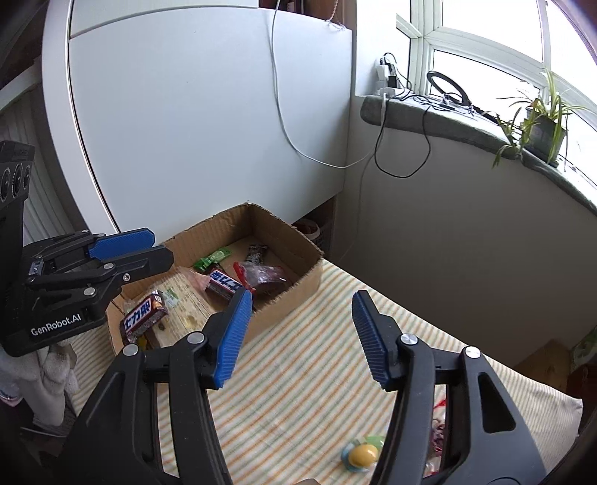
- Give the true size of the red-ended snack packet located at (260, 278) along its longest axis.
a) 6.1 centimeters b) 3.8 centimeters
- a)
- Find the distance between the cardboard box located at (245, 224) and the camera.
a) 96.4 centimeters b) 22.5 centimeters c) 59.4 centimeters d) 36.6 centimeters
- d)
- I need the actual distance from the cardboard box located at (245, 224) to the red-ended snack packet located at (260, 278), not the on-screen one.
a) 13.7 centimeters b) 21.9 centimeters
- a)
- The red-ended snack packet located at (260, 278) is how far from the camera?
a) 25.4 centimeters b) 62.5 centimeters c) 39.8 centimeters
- a)
